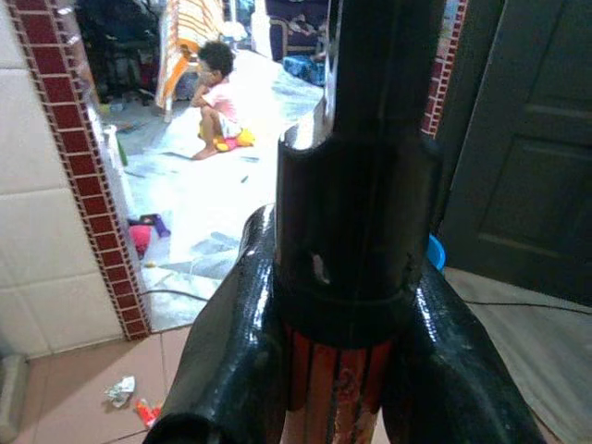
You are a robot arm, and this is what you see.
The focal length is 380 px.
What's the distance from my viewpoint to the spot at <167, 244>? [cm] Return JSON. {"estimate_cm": 140.8}
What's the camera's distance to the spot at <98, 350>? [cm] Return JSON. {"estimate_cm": 102.0}
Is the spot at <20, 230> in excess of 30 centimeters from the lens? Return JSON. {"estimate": true}
